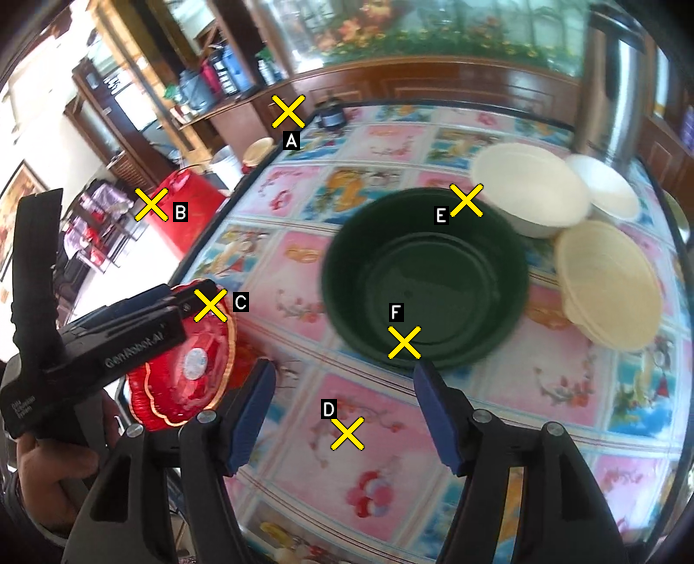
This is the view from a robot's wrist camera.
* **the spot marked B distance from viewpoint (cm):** 66.6
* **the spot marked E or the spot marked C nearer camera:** spot marked C
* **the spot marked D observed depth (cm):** 20.9
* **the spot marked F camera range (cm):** 23.4
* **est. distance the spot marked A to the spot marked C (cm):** 148.0
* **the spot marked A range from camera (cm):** 121.5
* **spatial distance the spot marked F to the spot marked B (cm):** 87.2
